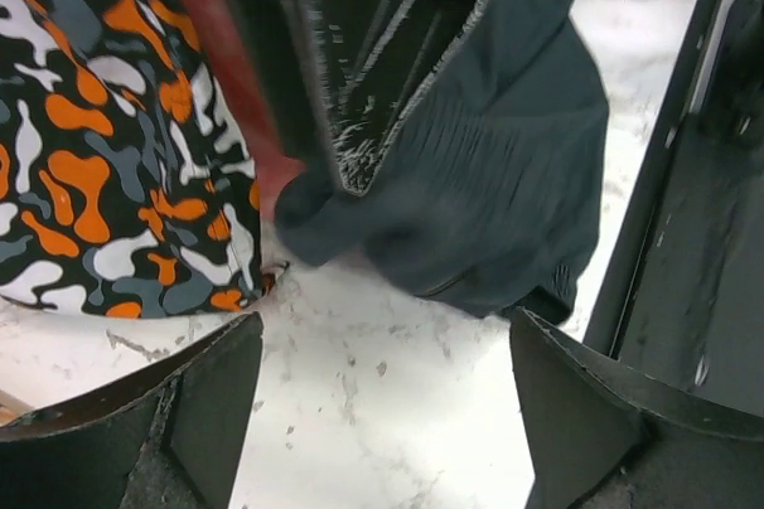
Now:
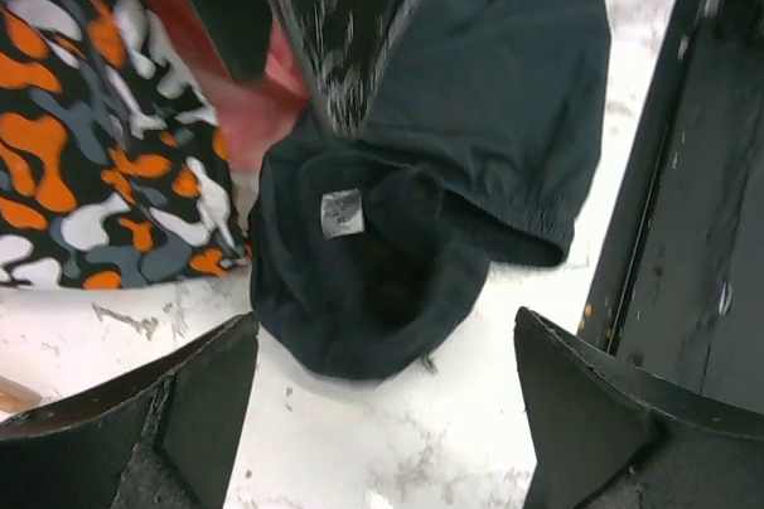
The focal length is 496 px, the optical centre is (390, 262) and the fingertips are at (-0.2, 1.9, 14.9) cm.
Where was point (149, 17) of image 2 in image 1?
[214, 84]
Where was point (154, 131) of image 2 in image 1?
[200, 179]
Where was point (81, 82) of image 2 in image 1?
[136, 130]
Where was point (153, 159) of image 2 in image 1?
[192, 203]
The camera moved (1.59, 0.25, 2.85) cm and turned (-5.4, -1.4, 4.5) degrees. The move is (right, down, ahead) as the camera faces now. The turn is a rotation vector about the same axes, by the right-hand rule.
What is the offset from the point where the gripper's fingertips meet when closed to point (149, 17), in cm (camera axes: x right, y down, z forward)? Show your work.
Same point in image 1: (214, 84)
Lens distortion: small
With the camera's turn undone = (214, 84) rotated by (5.4, 1.4, -4.5) degrees = (206, 46)
Parallax in x = 206 - 149 = 57 px
Pixels from centre = 206 - 390 = -184 px
Depth = (focal length * move right - pixels from centre * move ahead) / parallax = (496 * 1.59 - (-184) * 2.85) / 57 = (788.64 - (-524.4)) / 57 = 1313.04 / 57 = 23.0 cm
Right of the camera: about -11.3 cm
Down from the camera: about -11.6 cm
From the fingertips = (right, down, depth) - fingertips = (-11.3, -11.6, 23.0) - (-0.2, 1.9, 14.9) = (-11.1, -13.5, 8.1) cm
Between the fingers? no
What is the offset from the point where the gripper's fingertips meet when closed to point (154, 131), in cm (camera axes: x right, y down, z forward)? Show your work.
Same point in image 1: (200, 179)
Lens distortion: small
With the camera's turn undone = (200, 179) rotated by (5.4, 1.4, -4.5) degrees = (203, 146)
Parallax in x = 203 - 154 = 49 px
Pixels from centre = 203 - 390 = -187 px
Depth = (focal length * move right - pixels from centre * move ahead) / parallax = (496 * 1.59 - (-187) * 2.85) / 49 = (788.64 - (-532.95)) / 49 = 1321.59 / 49 = 27.0 cm
Right of the camera = (x - centre x) * depth / focal length = (154 - 390) * 27.0 / 496 = -12.8 cm
Down from the camera = (y - centre y) * depth / focal length = (131 - 262) * 27.0 / 496 = -7.1 cm
From the fingertips = (right, down, depth) - fingertips = (-12.8, -7.1, 27.0) - (-0.2, 1.9, 14.9) = (-12.6, -9.0, 12.1) cm
Between the fingers? no
